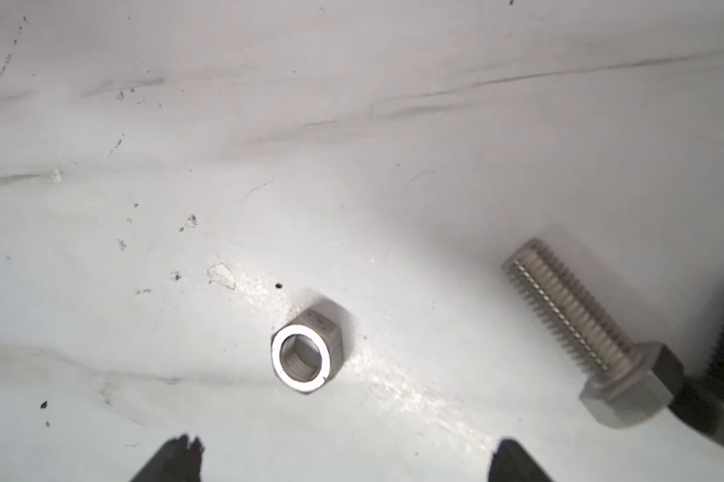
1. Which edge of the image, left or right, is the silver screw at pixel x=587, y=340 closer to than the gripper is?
right
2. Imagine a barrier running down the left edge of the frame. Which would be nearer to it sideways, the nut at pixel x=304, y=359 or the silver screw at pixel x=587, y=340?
the nut
